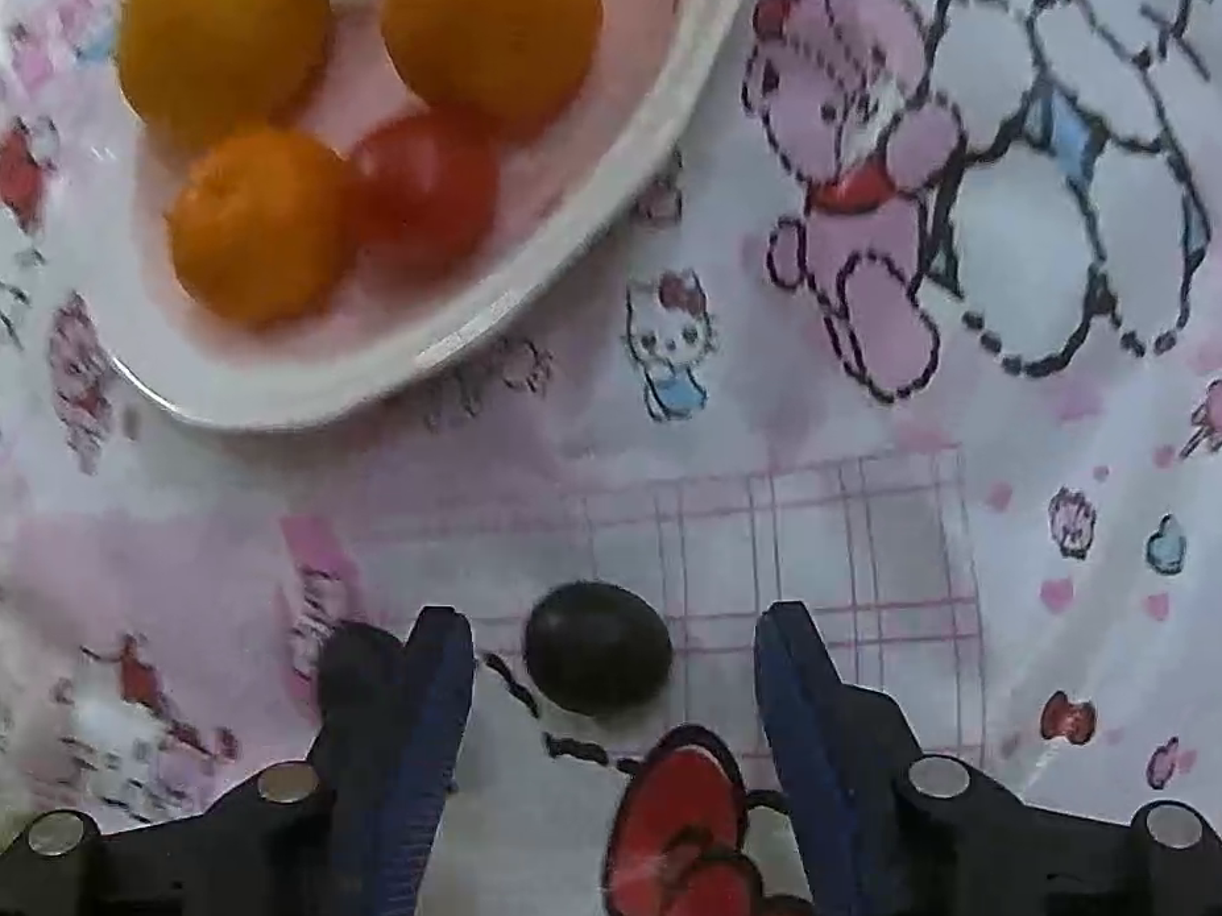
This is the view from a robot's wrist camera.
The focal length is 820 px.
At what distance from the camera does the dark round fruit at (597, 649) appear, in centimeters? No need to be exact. about 13 centimeters
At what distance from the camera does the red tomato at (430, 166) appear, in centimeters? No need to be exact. about 14 centimeters
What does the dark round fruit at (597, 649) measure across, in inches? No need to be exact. about 1 inch
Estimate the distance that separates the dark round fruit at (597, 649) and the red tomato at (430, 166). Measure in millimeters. about 89 millimeters
